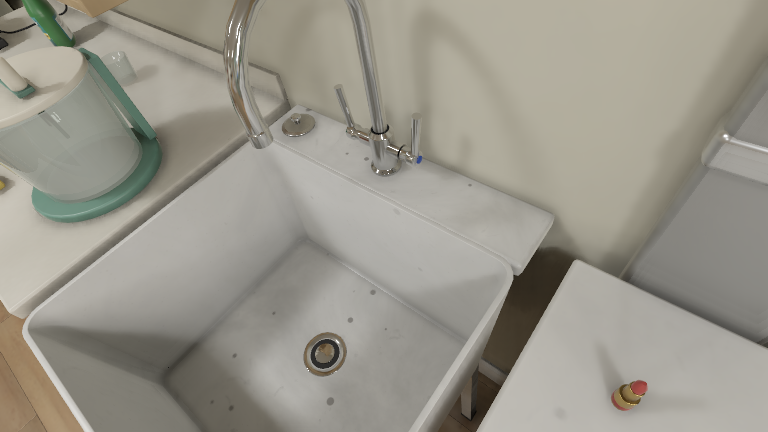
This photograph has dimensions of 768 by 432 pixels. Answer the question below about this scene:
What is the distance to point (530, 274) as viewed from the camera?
0.74 metres

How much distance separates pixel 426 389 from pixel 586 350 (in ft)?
1.19

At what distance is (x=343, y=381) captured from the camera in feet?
2.56

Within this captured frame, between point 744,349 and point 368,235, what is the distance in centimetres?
55.4

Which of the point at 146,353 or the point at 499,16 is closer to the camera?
the point at 499,16

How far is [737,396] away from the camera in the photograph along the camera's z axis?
1.394ft

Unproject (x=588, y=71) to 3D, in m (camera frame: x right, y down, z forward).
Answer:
(0.213, -0.151, 0.416)

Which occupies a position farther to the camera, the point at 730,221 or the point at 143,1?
the point at 143,1

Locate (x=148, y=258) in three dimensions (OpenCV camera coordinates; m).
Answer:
(-0.419, 0.076, 0.708)

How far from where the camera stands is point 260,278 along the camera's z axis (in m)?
0.95

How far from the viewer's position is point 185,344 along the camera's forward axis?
852 millimetres

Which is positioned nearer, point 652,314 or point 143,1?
point 652,314

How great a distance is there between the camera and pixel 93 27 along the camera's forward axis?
1.23 metres

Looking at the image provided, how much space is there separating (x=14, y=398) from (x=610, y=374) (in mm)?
1926

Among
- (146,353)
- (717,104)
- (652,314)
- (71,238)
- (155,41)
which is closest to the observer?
(717,104)

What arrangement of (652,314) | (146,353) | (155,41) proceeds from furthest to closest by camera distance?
(155,41), (146,353), (652,314)

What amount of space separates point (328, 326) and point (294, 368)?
10.6 centimetres

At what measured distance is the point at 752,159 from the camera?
332mm

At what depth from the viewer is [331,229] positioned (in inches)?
34.28

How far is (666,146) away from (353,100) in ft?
1.57

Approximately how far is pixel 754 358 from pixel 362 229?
575 mm

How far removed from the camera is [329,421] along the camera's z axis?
74.0cm

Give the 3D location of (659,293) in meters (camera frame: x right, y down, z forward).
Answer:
(0.351, 0.099, 0.507)
